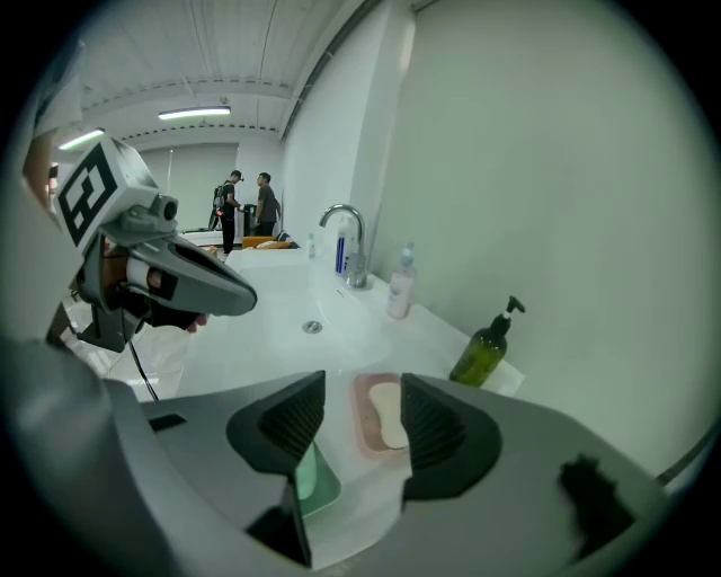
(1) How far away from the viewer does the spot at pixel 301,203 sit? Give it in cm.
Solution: 146.1
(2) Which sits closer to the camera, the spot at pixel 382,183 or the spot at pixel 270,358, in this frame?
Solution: spot at pixel 270,358
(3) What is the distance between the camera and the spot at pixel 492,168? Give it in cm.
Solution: 35.6
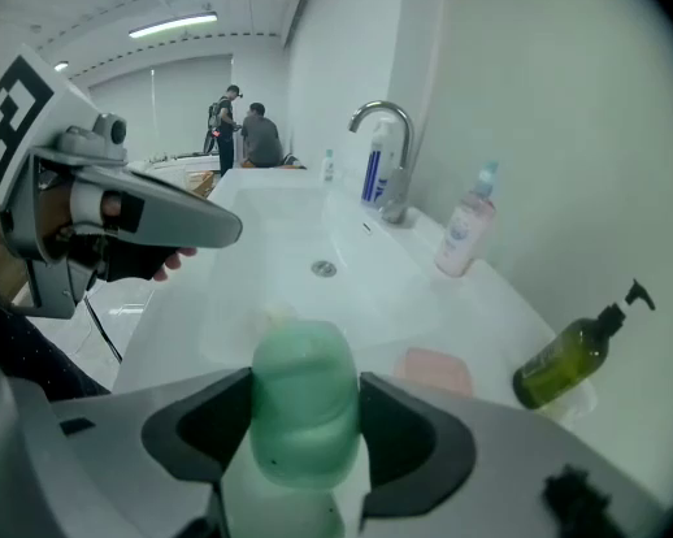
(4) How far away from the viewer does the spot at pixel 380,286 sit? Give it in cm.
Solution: 41.7
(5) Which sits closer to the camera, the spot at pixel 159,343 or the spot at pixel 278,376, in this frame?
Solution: spot at pixel 278,376
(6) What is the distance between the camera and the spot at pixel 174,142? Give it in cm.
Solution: 281.7
